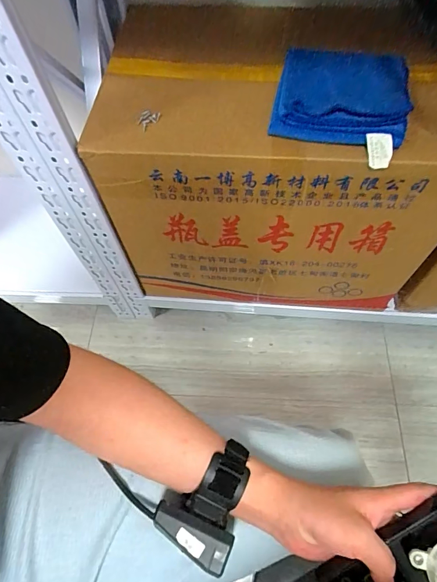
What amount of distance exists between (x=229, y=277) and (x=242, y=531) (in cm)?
51.0

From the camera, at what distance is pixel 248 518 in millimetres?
324

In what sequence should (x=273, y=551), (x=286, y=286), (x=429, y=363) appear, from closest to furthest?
1. (x=273, y=551)
2. (x=286, y=286)
3. (x=429, y=363)

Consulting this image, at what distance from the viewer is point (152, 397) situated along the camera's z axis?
331mm

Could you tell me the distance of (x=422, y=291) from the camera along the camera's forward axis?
2.667ft

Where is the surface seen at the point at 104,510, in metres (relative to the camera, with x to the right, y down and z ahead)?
(-0.103, 0.199, 0.334)

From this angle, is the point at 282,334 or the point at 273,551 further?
the point at 282,334

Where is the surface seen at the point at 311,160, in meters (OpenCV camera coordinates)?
(0.124, -0.173, 0.489)

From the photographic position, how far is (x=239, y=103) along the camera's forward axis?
531 mm

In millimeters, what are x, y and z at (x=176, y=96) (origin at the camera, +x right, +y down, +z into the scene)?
(-65, -302, 572)

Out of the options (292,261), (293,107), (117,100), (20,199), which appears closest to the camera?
(293,107)

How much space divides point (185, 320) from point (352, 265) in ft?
1.64

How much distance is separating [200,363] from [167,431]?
0.68m

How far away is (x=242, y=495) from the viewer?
0.31 meters

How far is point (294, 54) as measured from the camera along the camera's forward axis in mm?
547

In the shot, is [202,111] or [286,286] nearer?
[202,111]

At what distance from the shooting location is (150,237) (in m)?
0.69

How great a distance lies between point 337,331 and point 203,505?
0.79 metres

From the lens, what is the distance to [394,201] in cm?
54.3

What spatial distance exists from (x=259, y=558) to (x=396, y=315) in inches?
27.31

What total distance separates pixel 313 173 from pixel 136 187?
10.52 inches

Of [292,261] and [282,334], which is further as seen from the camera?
[282,334]

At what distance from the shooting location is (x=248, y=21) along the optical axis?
657 millimetres
